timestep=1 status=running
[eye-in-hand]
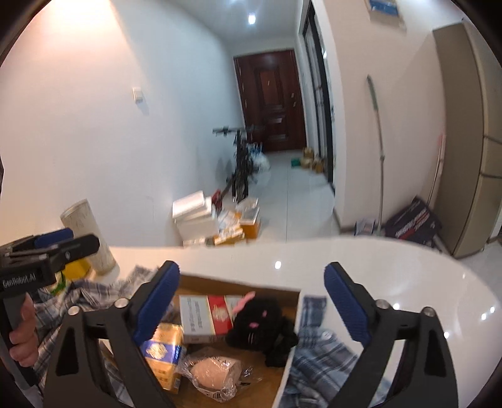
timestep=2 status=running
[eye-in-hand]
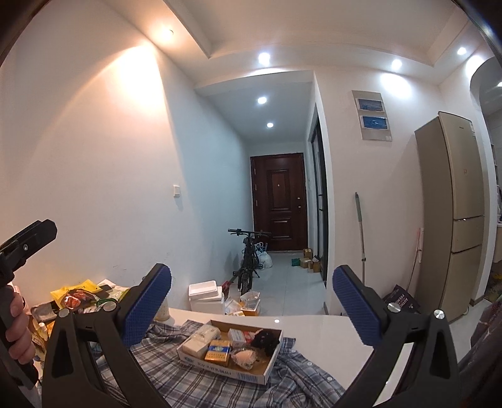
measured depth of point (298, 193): 419.6 cm
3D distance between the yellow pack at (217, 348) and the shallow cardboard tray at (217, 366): 6.1 cm
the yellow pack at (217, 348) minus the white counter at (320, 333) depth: -9.7 cm
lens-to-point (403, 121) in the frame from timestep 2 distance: 126.0 cm
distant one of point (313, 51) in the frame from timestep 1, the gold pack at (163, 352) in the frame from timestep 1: Point (313, 51) in the frame from timestep 1
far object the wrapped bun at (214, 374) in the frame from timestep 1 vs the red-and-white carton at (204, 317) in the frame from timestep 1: The red-and-white carton
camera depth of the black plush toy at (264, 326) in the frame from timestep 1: 16.2 cm
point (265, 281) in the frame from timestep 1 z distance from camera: 30.0 cm
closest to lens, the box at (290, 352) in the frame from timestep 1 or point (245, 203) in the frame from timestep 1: The box at (290, 352) in the frame from timestep 1
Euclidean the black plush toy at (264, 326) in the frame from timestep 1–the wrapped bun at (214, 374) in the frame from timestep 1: 7.2 cm
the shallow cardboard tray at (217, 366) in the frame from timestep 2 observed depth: 33.0 cm
